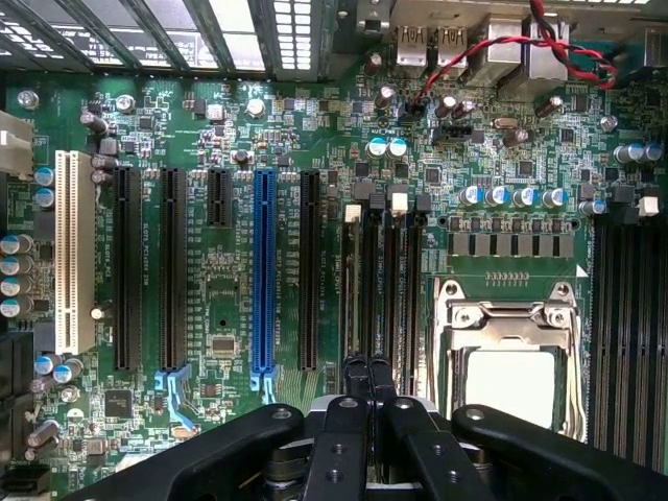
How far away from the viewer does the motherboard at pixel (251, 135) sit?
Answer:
7.4 in
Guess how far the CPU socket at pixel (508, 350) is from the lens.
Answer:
7.6 in
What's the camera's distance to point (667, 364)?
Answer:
8.0 in
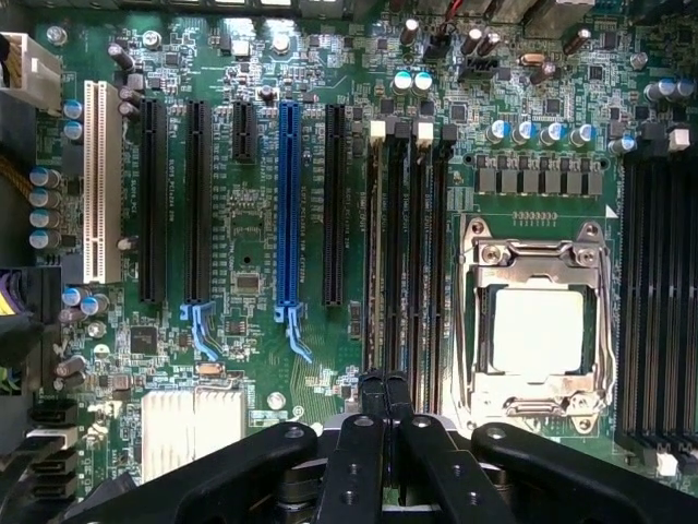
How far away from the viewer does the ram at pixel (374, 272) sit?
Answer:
7.9 in
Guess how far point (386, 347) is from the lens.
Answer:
7.9 in
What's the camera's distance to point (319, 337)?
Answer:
7.9 in
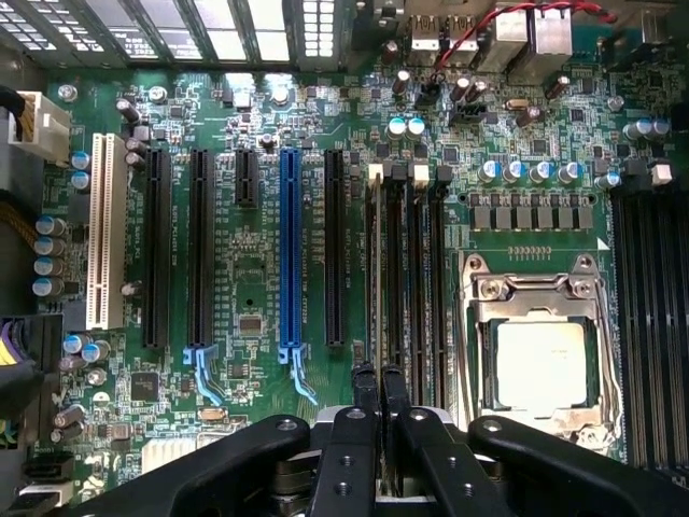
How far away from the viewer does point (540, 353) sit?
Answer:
7.7 in
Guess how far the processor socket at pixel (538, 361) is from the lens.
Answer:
7.7 in
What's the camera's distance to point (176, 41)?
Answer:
7.3 in
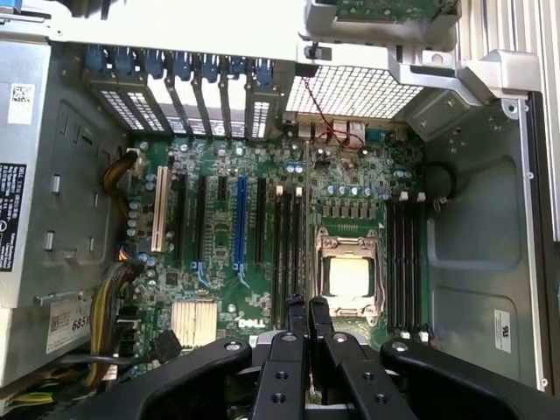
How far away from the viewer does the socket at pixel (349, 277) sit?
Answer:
14.2 in
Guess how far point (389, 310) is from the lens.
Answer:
14.4 in
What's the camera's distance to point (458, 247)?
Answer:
13.0 in
